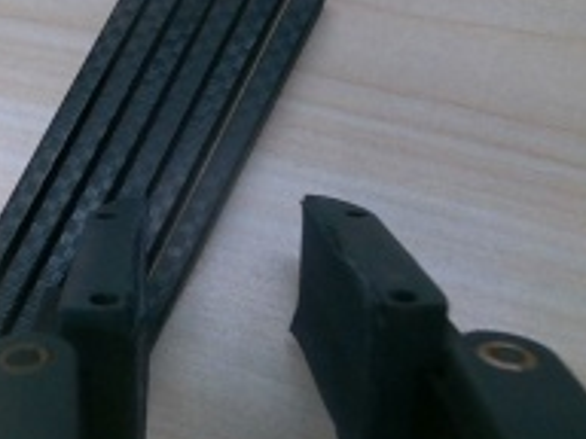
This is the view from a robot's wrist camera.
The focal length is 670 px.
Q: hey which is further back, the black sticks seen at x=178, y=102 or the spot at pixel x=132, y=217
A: The black sticks seen at x=178, y=102 is further away.
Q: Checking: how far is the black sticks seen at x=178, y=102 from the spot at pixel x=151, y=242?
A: approx 2.8 cm
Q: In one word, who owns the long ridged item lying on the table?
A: Unknown
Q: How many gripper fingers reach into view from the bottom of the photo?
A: Two gripper fingers reach into view.
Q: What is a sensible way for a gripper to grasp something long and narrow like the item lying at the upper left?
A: Gently, across its narrow width
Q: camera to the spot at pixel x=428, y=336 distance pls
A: Looks like 7.5 cm.
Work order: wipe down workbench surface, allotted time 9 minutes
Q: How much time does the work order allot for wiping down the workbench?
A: The work order allots 9 minutes.
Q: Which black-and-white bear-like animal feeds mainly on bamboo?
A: The giant panda
